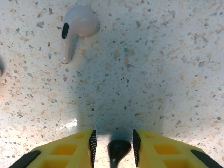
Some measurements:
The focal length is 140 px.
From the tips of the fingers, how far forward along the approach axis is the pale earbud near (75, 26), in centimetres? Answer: 0.6cm from the fingertips.
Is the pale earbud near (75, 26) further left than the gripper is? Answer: Yes.
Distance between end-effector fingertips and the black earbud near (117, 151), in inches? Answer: The gap is 0.4in.
